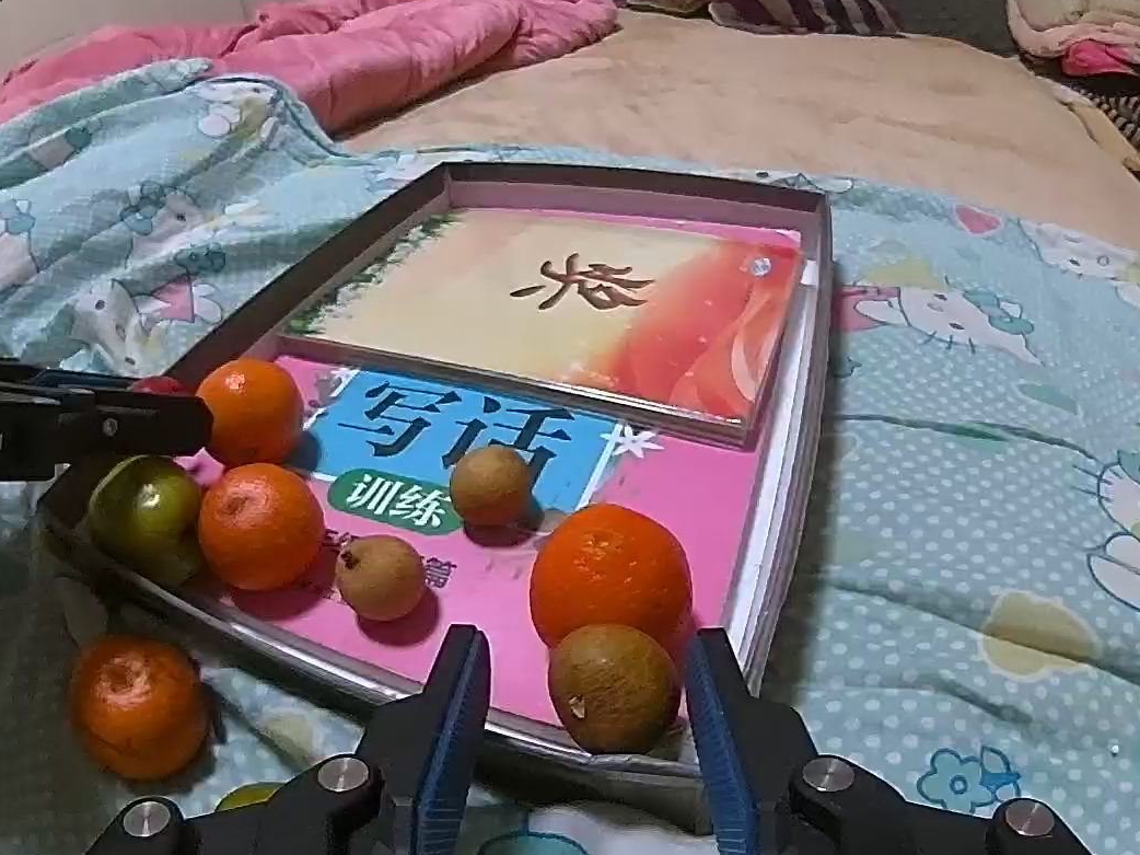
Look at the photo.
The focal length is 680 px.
1. Measure the width of the small brown fruit at <493, 480> from the image.
Probably around 2.3cm.
2. Depth reading at the blanket at <1101, 569>?
The blanket at <1101, 569> sits about 15.4cm away.
3. distance camera the tray at <530, 752>
The depth is 11.7cm.
